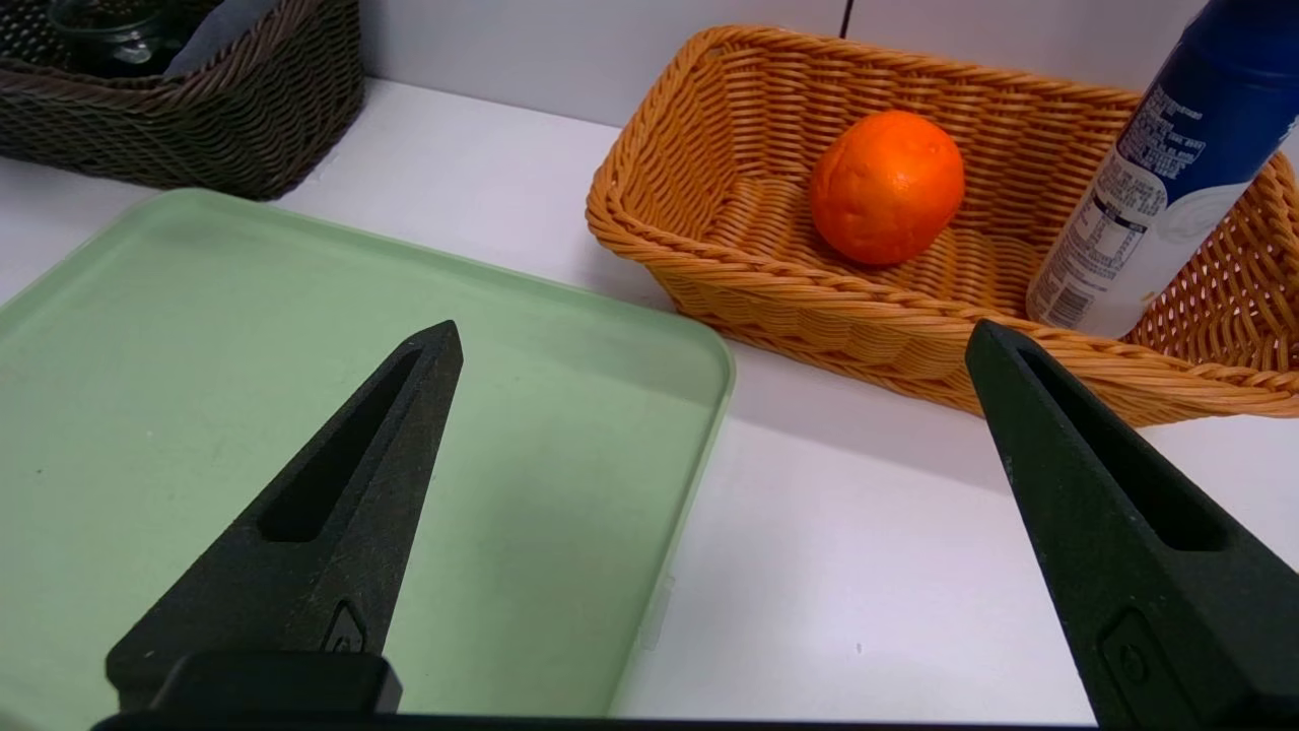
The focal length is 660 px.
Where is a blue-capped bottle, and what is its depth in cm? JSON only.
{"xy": [1157, 172], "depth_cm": 24.8}
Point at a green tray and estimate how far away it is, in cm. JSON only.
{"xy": [254, 407], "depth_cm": 32.2}
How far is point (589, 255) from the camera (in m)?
0.389
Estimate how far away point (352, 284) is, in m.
0.371
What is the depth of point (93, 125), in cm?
36.2
